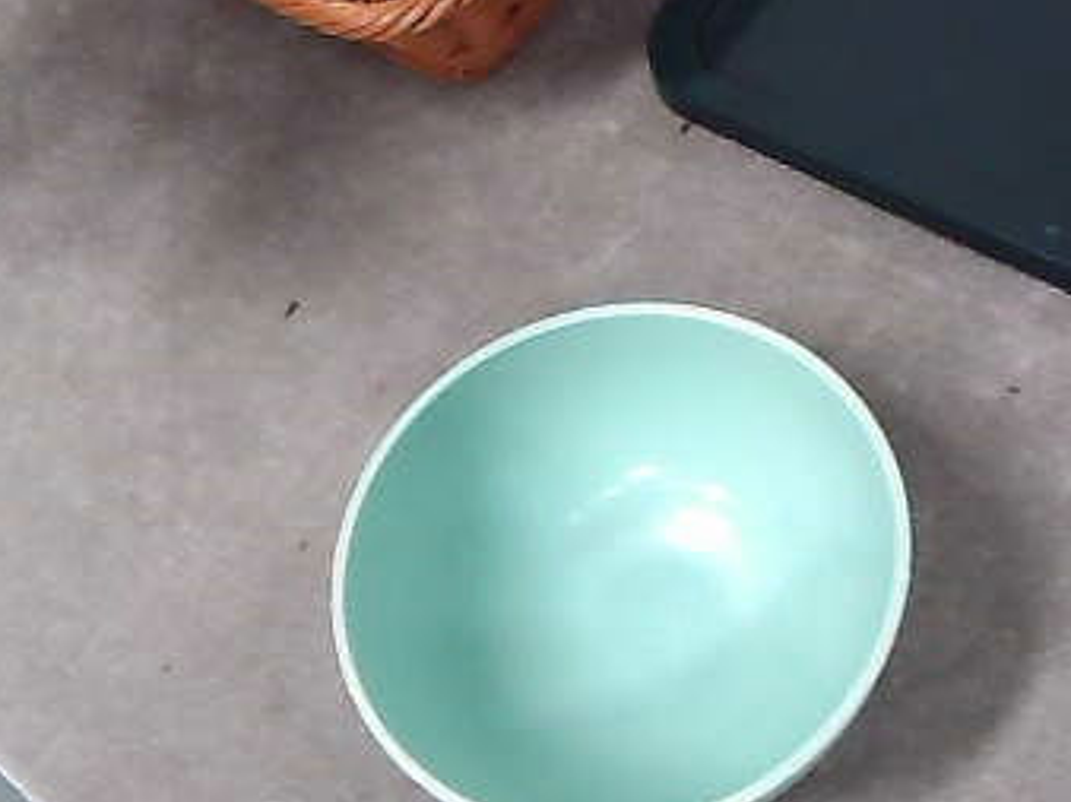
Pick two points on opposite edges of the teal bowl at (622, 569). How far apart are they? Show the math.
Real size ≈ 12.5 cm
Opposite edges: (334, 573), (907, 573)
Size in pixels = 907 - 334 = 573 px
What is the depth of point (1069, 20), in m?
0.36
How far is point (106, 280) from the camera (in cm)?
44.8
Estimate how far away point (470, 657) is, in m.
0.34
